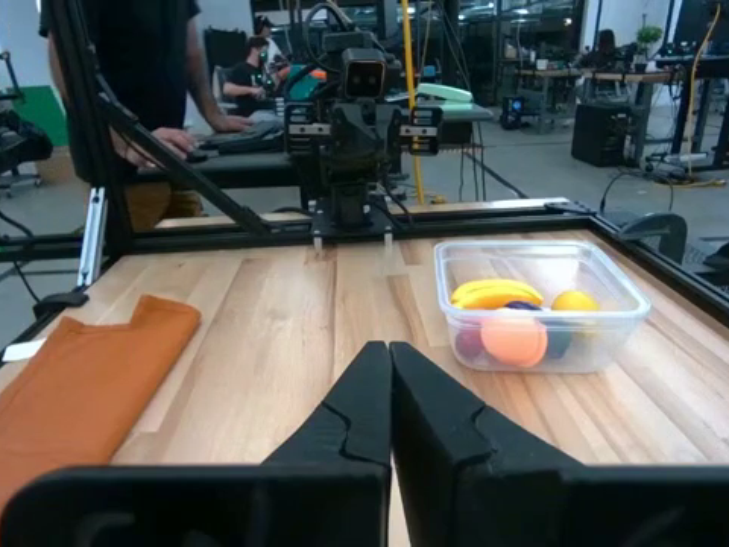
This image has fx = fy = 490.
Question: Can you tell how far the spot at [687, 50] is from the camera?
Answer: ~3.81 m

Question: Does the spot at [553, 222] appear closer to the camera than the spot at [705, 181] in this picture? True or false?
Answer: true

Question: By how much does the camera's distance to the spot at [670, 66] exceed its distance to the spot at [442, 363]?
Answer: ~3.37 m

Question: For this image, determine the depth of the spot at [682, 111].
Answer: ~3.84 m

